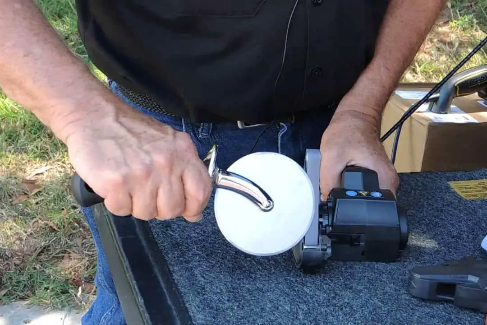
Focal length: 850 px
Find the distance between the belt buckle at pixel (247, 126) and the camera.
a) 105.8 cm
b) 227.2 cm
a)
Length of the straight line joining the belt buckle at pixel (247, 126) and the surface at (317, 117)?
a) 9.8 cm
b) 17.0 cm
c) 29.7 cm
a)
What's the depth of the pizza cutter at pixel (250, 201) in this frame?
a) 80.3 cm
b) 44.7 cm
a)
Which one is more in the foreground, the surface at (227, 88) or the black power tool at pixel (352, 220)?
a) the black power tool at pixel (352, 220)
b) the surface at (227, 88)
a)
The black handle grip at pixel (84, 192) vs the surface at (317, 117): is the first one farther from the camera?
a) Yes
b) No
b)
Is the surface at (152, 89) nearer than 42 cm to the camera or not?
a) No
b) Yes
a)
